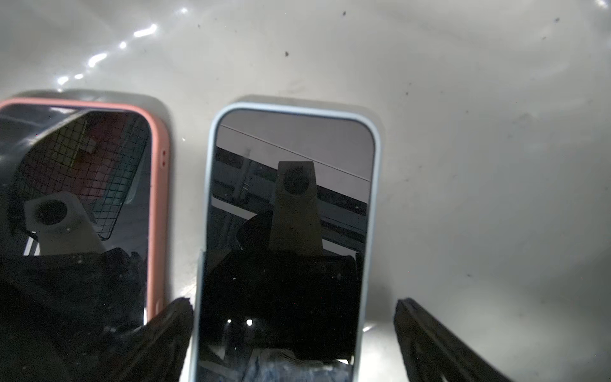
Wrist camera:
<question>how much up/down does the arm need to go, in the gripper's own frame, to face the blue phone at column 291, row 198 straight on
Tell me briefly.</question>
<answer>40 mm up relative to the gripper axis.</answer>
<question>In the direction the gripper is pointing, how far off is the blue phone at column 291, row 198? Tell me briefly.</question>
<answer>I'd say 24 mm.</answer>
<question>How far away along the pointing direction is the pink phone at column 82, row 165 from the gripper fingertips? Tell me briefly.</question>
<answer>Approx. 27 mm.</answer>
<question>Left/right offset of the blue phone at column 291, row 198 with respect to the end effector? Tell me briefly.</question>
<answer>Best guess: 4 mm to the left.</answer>
<question>Measure the sideways offset of the pink phone at column 82, row 165 from the jaws. Reply in plain English.</question>
<answer>Roughly 99 mm to the left for the pink phone at column 82, row 165.</answer>
